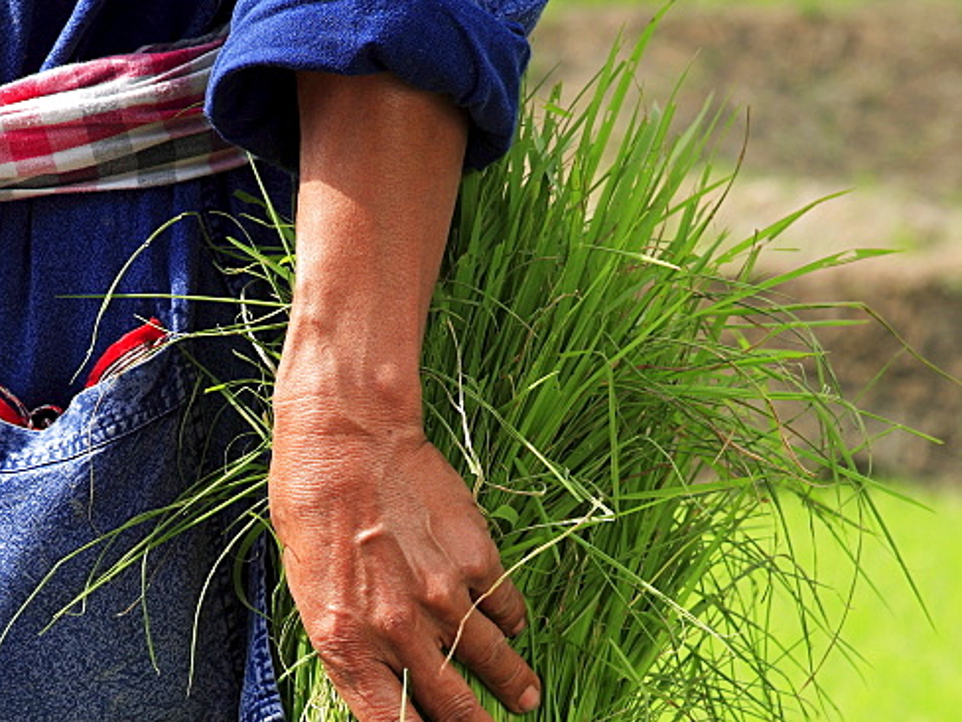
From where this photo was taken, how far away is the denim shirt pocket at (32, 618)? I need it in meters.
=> 1.26 m
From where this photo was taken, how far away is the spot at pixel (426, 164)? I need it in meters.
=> 1.18 m
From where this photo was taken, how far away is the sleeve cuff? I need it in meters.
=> 1.14 m
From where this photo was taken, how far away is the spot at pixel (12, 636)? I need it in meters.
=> 1.26 m
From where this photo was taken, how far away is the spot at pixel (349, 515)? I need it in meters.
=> 1.18 m
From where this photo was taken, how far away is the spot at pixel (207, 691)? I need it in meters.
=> 1.28 m
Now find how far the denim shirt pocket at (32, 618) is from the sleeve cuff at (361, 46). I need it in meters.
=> 0.28 m
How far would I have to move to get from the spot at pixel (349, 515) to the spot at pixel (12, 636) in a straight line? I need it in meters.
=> 0.17 m
